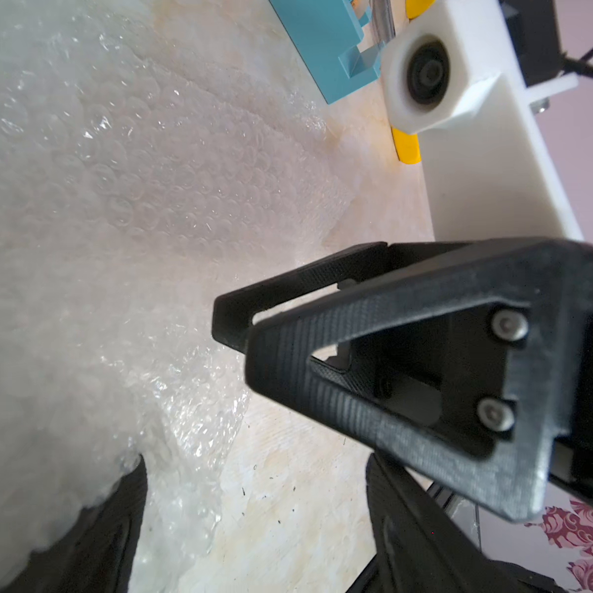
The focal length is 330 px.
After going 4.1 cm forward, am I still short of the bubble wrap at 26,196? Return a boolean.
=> True
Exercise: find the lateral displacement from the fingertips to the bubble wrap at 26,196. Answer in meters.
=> Left: 0.107 m.
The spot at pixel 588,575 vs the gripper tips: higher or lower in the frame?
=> Lower.
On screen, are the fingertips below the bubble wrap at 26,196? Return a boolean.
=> True.
